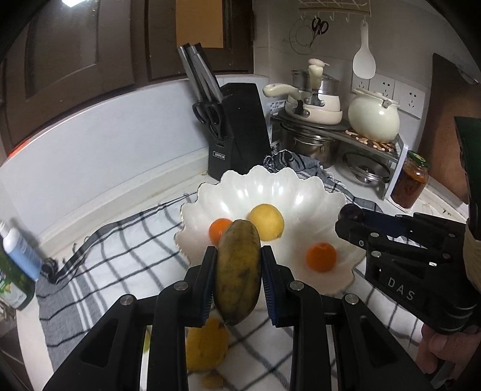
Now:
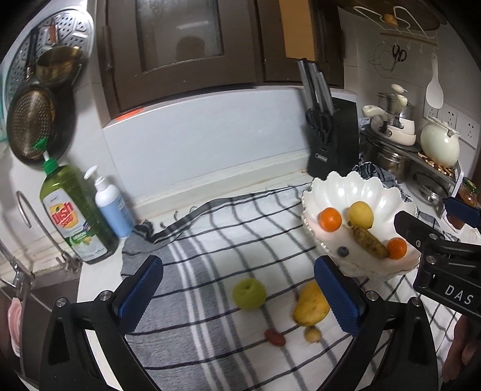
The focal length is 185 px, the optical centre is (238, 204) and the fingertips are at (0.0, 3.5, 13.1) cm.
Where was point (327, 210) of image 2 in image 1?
[217, 222]
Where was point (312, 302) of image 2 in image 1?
[197, 348]
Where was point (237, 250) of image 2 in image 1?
[123, 284]
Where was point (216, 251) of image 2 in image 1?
[105, 287]
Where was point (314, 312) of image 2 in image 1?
[203, 359]
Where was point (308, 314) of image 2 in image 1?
[197, 361]
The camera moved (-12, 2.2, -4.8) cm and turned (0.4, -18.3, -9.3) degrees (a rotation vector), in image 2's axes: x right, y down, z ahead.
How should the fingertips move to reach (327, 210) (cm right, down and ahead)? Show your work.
In image 1: (217, 222)
Lens distortion: too large to triangulate
Depth by eye: about 32.7 cm
Right of the camera: about 17.1 cm
Down from the camera: about 1.2 cm
From the fingertips = (right, down, depth) - fingertips = (17.1, 1.2, 32.7) - (0.0, 3.5, 13.1) = (17.1, -2.3, 19.6) cm
Is that point where the fingertips would close? no
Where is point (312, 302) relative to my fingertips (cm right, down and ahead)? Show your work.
In image 1: (197, 348)
Lens distortion: too large to triangulate
Depth by eye: about 21.3 cm
Right of the camera: about 10.1 cm
Down from the camera: about 13.3 cm
From the fingertips = (right, down, depth) - fingertips = (10.1, 13.3, 21.3) - (0.0, 3.5, 13.1) = (10.1, 9.8, 8.2) cm
Is that point where the fingertips would close? no
